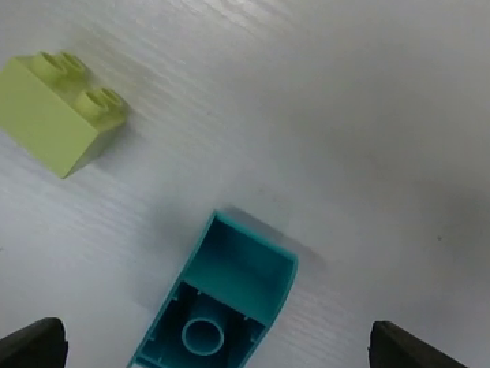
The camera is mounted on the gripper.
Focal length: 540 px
Reading the image from right to left, which do you come to first, the overturned cyan brick at (213, 309) or the lime brick at (52, 112)? The overturned cyan brick
To crop away whatever lies beyond the lime brick at (52, 112), on the side opposite the overturned cyan brick at (213, 309), which edge of the image would you trim, left or right? Left
